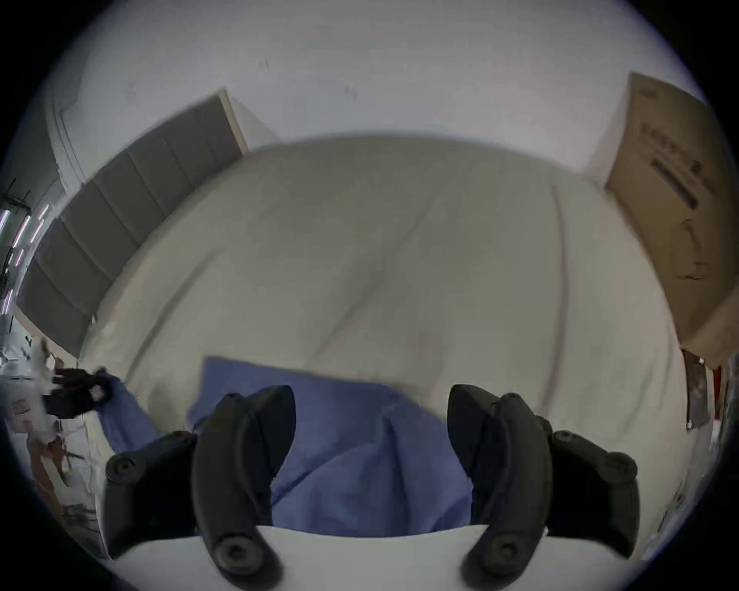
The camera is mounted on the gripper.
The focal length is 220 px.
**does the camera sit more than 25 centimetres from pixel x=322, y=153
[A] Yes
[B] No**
A

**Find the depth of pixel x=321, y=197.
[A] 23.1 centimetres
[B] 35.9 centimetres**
B

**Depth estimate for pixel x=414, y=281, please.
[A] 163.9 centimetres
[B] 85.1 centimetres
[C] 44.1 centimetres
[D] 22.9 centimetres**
D

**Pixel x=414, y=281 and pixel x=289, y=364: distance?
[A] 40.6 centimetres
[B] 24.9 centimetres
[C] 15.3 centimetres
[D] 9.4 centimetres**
C

